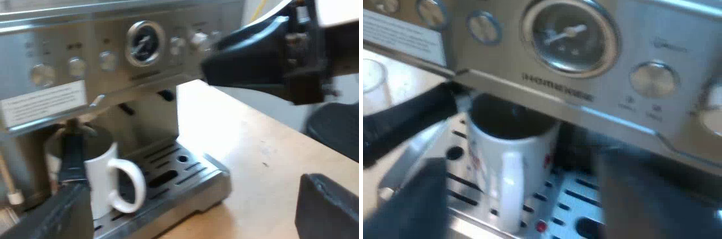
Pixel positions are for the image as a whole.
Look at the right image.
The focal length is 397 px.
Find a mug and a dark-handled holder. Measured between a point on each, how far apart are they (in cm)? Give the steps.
Mug: pixel (484, 167), depth ≈ 33.7 cm
Dark-handled holder: pixel (390, 122), depth ≈ 25.3 cm
Gap across the image ≈ 6.9 cm
Depth gap = 33.7 - 25.3 = 8.4 cm
Distance = √(gap across the image² + depth gap²) = √(6.9² + 8.4²) = 10.9 cm
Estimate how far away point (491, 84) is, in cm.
22.9
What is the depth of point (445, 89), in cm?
27.2
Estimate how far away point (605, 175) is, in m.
0.11
